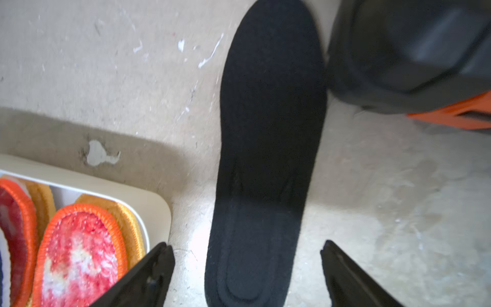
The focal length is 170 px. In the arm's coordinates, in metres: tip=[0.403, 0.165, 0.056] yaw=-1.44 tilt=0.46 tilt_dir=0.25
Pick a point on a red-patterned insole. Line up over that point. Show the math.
Red-patterned insole: at (80, 264)
Going straight down, the gripper lands at: (248, 219)
Error right in the picture: about -0.125 m
Error up in the picture: about -0.029 m
Picture right, in the arm's axes = (cos(yaw), sin(yaw)) = (cos(-1.44), sin(-1.44)) = (0.130, -0.991)
Picture up, in the arm's axes = (-sin(yaw), cos(yaw)) = (0.991, 0.130)
Move = error right * picture right + error up * picture up = -0.125 * (0.130, -0.991) + (-0.029) * (0.991, 0.130) = (-0.045, 0.120) m
Goal = tip + move = (0.403, 0.165) + (-0.045, 0.120) = (0.358, 0.285) m
Length of the move = sqrt((-0.045)^2 + 0.120^2) = 0.128 m
Lined up before the move (within 0.02 m)? 0.128 >= 0.02, so no
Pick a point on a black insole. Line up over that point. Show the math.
Black insole: at (273, 96)
Going straight down, the gripper lands at: (248, 219)
Error right in the picture: about 0.019 m
Error up in the picture: about 0.089 m
Picture right, in the arm's axes = (cos(yaw), sin(yaw)) = (cos(-1.44), sin(-1.44)) = (0.130, -0.991)
Picture up, in the arm's axes = (-sin(yaw), cos(yaw)) = (0.991, 0.130)
Move = error right * picture right + error up * picture up = 0.019 * (0.130, -0.991) + 0.089 * (0.991, 0.130) = (0.091, -0.007) m
Goal = tip + move = (0.403, 0.165) + (0.091, -0.007) = (0.494, 0.158) m
Length of the move = sqrt(0.091^2 + (-0.007)^2) = 0.091 m
Lined up before the move (within 0.02 m)? 0.091 >= 0.02, so no
